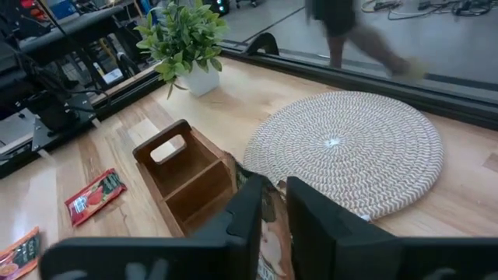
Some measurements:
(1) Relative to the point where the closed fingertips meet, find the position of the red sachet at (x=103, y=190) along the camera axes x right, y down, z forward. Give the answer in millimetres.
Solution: (-209, 48, 230)
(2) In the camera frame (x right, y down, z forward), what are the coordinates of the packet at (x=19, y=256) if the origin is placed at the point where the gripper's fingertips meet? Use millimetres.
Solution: (-280, 116, 186)
